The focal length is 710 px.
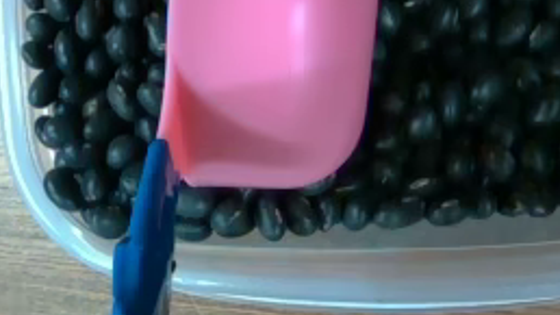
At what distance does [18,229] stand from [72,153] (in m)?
0.108

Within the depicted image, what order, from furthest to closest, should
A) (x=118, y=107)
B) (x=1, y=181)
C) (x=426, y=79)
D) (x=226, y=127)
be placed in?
(x=1, y=181) → (x=426, y=79) → (x=118, y=107) → (x=226, y=127)

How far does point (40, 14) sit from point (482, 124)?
109 mm

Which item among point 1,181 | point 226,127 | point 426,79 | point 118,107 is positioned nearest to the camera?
point 226,127

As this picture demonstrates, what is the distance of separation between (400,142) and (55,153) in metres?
0.084

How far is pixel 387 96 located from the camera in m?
0.183

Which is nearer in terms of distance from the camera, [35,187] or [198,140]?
[198,140]

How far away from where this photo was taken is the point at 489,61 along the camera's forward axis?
0.185 metres

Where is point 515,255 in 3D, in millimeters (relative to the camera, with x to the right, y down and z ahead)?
(44, 19, 146)

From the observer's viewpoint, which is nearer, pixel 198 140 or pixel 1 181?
pixel 198 140

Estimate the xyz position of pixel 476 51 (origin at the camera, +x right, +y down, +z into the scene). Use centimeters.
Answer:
(4.7, -2.6, 18.7)

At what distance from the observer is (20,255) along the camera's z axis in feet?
0.835

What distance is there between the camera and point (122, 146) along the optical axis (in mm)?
161

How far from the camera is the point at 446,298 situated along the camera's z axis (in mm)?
148

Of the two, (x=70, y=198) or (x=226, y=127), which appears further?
(x=70, y=198)

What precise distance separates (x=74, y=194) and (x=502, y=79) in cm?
10.5

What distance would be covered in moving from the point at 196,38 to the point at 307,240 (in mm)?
59

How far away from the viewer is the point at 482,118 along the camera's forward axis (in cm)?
18.0

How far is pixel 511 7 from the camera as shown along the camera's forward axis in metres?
0.184

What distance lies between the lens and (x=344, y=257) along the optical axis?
157 millimetres

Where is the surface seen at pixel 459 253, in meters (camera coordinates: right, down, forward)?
(0.035, 0.019, 0.150)

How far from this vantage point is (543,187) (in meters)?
0.169

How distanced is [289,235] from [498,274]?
0.154ft
